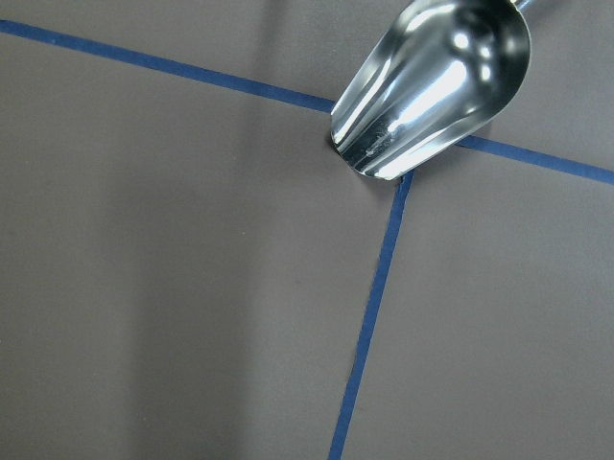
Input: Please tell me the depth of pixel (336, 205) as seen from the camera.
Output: 35.0 centimeters or so.
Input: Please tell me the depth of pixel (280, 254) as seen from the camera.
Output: 35.2 centimeters or so.
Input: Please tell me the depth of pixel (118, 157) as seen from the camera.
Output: 34.6 centimeters or so.
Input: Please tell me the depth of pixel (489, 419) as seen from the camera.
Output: 36.2 centimeters or so.
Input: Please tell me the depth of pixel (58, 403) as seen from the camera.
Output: 35.6 centimeters or so.
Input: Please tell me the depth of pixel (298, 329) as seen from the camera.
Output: 35.6 centimeters or so.
